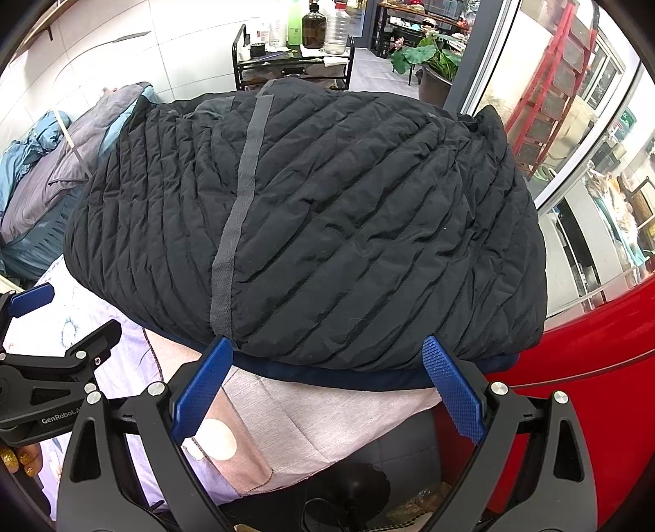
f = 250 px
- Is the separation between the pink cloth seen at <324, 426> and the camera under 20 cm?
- no
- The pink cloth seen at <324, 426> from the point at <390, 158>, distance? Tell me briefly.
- Best guess: 33.6 cm.
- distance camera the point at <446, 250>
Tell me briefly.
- Looks like 17.4 cm.
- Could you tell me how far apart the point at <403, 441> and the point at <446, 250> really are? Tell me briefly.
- 108.4 cm
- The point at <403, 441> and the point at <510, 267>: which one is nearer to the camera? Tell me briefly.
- Looks like the point at <510, 267>.
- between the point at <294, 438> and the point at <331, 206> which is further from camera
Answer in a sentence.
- The farther one is the point at <294, 438>.
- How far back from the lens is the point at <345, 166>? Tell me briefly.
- 16.8 cm or so.
